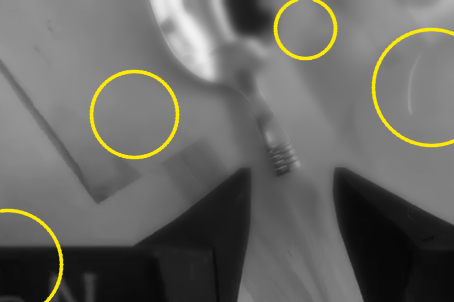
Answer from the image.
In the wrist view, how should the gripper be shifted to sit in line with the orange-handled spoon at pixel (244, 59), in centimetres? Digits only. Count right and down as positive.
-2.0, -4.1
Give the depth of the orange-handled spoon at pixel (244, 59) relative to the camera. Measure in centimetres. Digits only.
11.0
